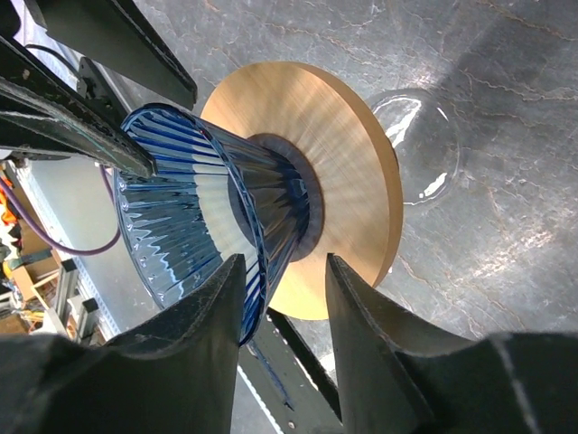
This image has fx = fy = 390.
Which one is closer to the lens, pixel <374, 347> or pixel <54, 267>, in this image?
pixel <374, 347>
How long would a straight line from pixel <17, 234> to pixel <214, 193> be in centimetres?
316.2
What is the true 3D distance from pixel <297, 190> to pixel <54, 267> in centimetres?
351.0
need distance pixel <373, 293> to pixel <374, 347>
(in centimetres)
3.6
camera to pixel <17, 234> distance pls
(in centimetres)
273.5
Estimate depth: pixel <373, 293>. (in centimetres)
10.3
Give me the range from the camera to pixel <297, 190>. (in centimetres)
16.1
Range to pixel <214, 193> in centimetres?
19.7
